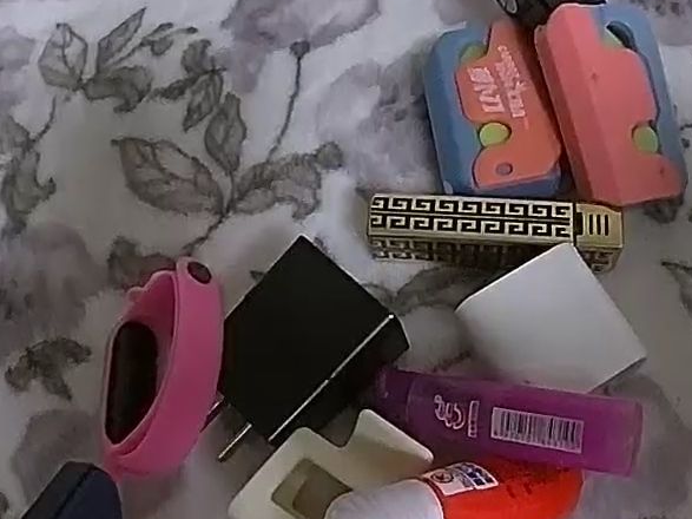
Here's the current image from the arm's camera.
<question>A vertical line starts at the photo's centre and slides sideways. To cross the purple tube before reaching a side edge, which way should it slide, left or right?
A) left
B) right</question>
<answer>B)</answer>
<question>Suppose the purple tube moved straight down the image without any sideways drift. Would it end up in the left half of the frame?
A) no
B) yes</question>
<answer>A)</answer>
